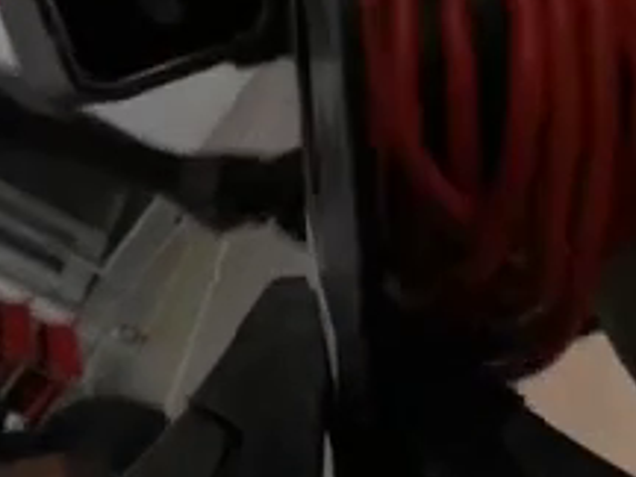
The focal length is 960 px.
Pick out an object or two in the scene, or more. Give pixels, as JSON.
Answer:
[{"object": "thin red cord", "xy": [531, 72]}]

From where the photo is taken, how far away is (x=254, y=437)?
69 mm

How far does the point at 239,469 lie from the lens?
0.07 meters

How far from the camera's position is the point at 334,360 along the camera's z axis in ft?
0.28

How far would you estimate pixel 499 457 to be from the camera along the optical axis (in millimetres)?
69

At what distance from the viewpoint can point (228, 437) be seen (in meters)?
0.07

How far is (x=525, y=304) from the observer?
93mm

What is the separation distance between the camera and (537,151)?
0.09 m
